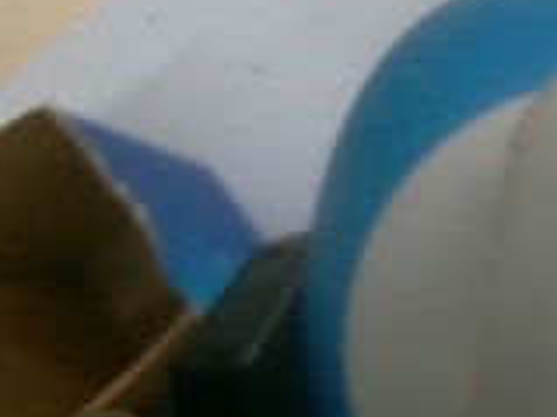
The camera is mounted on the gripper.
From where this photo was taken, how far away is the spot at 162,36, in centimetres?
47.8 centimetres from the camera.

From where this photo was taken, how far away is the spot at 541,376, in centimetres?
5.7 centimetres from the camera.

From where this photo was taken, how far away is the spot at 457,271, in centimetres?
6.0 centimetres from the camera.

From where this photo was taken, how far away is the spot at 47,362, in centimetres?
38.5 centimetres from the camera.

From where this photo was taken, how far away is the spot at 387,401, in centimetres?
6.4 centimetres from the camera.

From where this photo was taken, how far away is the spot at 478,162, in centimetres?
5.9 centimetres from the camera.

